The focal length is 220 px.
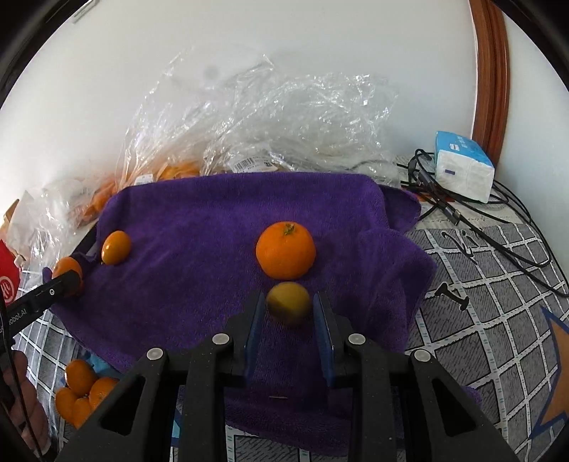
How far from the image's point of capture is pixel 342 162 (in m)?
0.267

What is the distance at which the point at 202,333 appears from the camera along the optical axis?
13.3 cm

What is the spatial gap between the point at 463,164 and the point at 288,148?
229 mm

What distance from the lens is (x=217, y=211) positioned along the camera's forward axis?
0.230 meters

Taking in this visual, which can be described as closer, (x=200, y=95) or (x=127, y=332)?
(x=127, y=332)

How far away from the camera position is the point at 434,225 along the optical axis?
0.614 ft

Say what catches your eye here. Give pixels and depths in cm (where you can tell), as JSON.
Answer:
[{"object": "yellowish kumquat", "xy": [289, 302], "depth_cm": 11.1}, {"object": "grey grid-patterned tabletop", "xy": [498, 302]}]

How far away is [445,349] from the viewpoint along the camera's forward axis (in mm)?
103

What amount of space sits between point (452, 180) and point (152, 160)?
1.460 feet

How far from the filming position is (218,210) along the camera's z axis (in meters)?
0.232

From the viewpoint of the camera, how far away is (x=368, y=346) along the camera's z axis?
0.070m

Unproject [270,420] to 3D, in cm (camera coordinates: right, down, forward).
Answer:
(-0.8, 7.5, 7.0)

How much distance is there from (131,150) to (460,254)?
47.3 centimetres

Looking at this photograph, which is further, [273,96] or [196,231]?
[273,96]

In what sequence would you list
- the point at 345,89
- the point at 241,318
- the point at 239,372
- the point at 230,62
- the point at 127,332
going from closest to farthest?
the point at 239,372, the point at 241,318, the point at 127,332, the point at 345,89, the point at 230,62

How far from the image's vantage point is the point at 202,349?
68 mm

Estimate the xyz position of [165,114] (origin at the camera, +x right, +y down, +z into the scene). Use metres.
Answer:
(-0.191, -0.199, 0.259)
